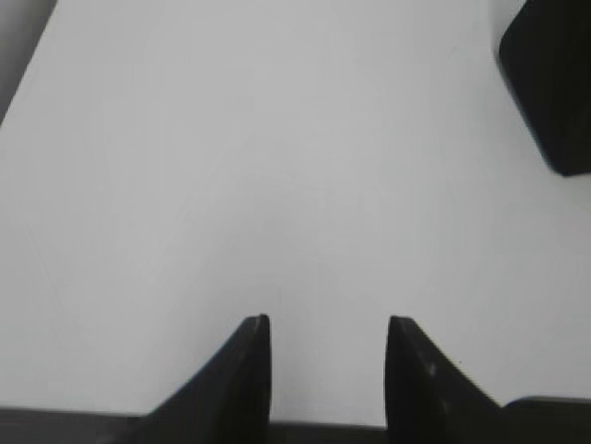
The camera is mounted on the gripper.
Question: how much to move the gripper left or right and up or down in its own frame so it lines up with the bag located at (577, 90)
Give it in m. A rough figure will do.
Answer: Shift 0.19 meters right and 0.03 meters up.

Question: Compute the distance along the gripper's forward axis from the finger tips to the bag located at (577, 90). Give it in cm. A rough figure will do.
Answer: Close to 29 centimeters.

